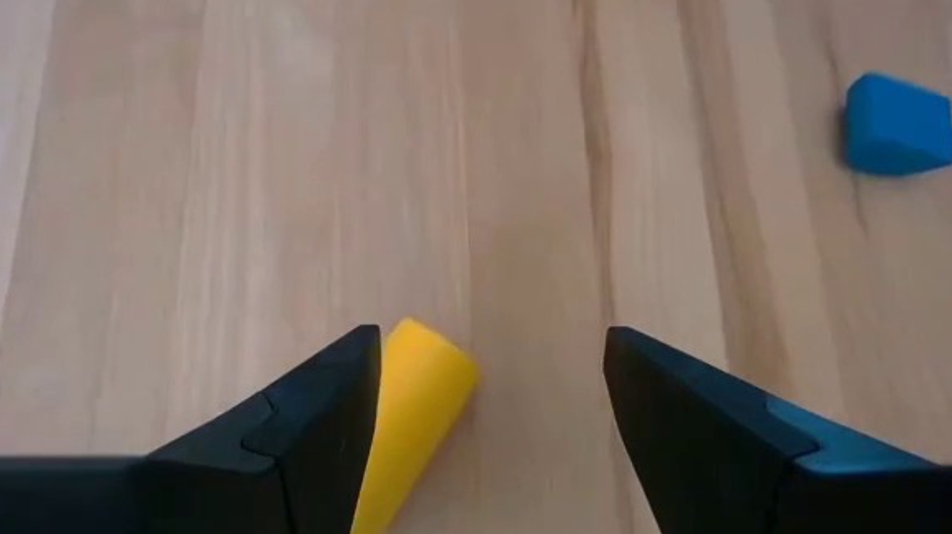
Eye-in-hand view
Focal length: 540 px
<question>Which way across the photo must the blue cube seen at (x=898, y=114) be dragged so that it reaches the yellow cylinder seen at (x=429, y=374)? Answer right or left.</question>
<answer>Left</answer>
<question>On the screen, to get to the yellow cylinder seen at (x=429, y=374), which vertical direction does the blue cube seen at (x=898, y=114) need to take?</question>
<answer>Down</answer>
